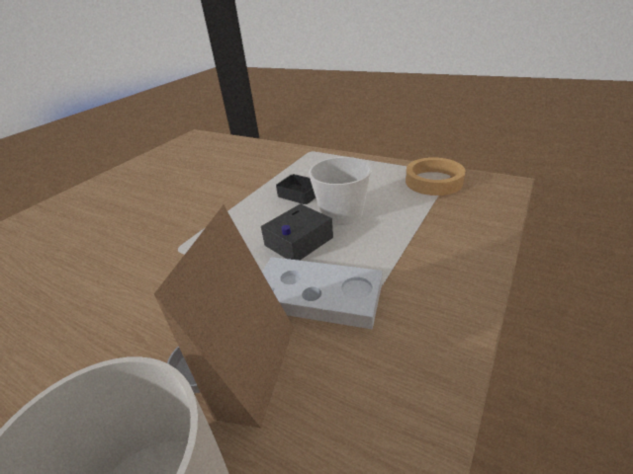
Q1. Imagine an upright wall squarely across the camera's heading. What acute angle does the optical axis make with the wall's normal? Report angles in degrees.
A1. 36

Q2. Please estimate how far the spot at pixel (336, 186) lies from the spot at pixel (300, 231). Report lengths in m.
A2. 0.080

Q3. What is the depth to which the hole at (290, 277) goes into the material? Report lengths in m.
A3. 0.008

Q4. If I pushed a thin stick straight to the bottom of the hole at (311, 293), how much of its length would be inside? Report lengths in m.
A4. 0.016

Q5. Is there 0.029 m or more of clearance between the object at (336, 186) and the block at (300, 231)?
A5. no

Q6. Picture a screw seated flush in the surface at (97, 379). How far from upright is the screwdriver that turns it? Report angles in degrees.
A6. 90

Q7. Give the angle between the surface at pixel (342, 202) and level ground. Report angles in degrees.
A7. 80

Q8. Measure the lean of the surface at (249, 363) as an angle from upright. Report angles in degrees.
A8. 16

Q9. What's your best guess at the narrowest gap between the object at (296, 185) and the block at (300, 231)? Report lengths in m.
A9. 0.053

